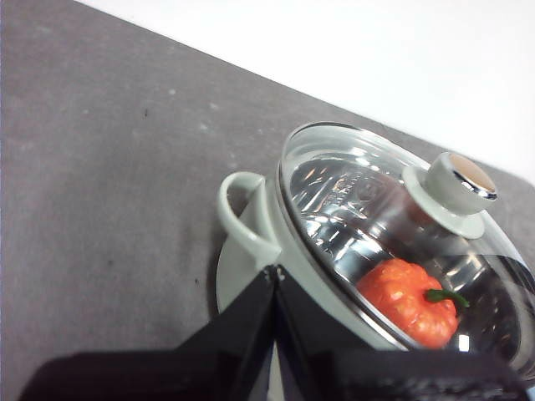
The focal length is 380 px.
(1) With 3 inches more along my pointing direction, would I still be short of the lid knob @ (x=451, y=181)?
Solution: yes
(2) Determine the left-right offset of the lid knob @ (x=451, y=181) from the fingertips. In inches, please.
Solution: 4.6 inches right
